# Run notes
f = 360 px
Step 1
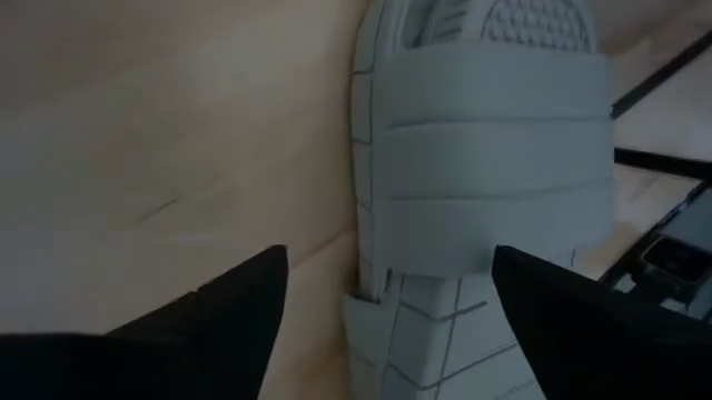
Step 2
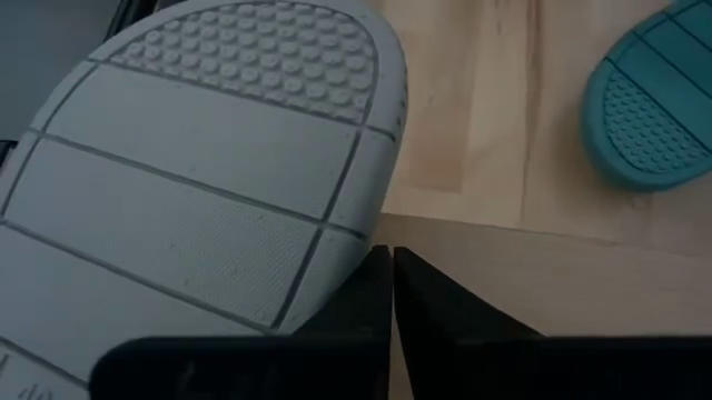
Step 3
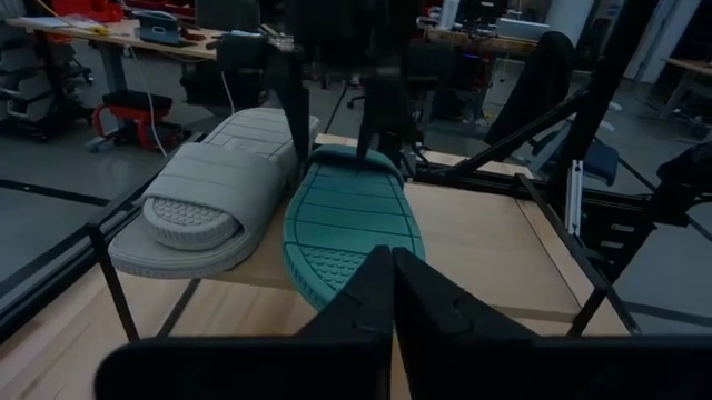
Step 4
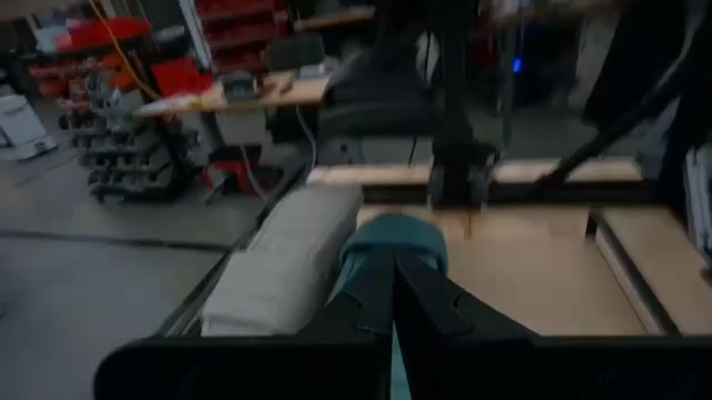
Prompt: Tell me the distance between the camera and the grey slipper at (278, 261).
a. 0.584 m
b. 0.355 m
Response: b.

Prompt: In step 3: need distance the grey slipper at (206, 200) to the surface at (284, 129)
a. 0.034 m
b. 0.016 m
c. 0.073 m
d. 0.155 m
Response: d.

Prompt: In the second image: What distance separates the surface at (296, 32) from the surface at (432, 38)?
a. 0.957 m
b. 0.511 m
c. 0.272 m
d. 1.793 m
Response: c.

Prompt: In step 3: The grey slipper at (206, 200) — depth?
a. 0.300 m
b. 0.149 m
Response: a.

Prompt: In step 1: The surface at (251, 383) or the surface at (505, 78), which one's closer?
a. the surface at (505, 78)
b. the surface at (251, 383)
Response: b.

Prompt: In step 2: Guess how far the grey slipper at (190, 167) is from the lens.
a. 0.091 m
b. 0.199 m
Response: a.

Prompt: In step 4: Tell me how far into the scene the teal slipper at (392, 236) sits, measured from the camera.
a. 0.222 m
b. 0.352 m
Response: b.

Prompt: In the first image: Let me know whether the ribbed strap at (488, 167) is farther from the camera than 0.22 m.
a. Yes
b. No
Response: b.

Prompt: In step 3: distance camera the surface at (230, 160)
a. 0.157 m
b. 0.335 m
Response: b.

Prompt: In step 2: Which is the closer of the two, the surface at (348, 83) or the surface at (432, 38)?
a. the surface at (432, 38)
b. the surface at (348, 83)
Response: b.

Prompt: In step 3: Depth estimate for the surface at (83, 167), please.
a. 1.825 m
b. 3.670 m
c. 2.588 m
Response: c.

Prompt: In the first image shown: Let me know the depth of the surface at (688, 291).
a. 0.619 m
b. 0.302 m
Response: b.

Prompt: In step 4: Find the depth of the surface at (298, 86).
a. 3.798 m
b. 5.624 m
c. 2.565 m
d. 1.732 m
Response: c.

